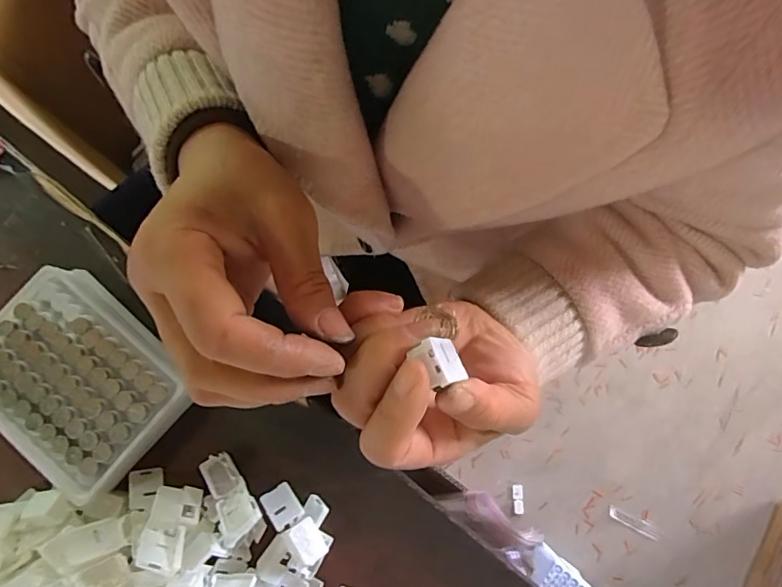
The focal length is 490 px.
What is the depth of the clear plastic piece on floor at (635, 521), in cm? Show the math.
Opposite edges: (608, 511), (658, 535)
Physical size ≈ 11.2 cm
Apparent size = √((658 − 608)² + (535 − 511)²) = 55 px
Depth = focal length × physical size ÷ apparent size = 490 × 11.2 ÷ 55 = 99.8 cm
